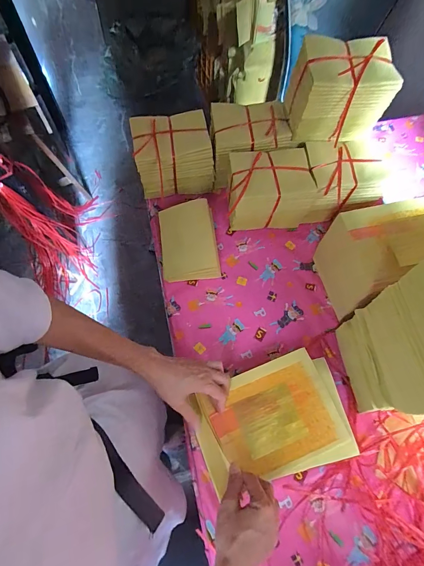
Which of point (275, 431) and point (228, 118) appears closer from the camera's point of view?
point (275, 431)

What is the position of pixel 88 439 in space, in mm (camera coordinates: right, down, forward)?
(-127, 160, 310)

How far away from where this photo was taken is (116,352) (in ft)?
1.356

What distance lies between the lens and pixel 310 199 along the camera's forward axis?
61.4cm

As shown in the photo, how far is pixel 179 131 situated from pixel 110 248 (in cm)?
98.7

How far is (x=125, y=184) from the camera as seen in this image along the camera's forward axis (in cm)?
162.8

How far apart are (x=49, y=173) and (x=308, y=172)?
1343mm

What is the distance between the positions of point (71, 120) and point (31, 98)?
0.795 meters

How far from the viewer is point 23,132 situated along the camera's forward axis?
127.9cm

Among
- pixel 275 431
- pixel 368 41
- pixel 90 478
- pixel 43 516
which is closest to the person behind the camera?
pixel 43 516

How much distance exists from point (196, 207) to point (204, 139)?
0.449 feet

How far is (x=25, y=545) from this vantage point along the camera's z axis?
0.603ft

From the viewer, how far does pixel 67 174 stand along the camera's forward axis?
1.470 metres

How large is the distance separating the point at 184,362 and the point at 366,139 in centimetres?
74.2

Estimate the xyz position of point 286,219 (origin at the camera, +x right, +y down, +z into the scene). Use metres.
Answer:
(0.170, -0.145, 0.692)

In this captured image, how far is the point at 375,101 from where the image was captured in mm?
553

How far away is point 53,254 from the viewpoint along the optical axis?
4.543 feet

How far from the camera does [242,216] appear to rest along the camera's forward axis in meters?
0.646

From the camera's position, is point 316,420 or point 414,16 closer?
point 316,420

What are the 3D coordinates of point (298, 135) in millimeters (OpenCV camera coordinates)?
(177, -303, 623)

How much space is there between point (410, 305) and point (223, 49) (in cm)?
157.0

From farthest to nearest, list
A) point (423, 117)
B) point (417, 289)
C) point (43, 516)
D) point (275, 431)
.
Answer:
point (423, 117) > point (275, 431) > point (417, 289) > point (43, 516)

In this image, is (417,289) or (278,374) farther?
(278,374)
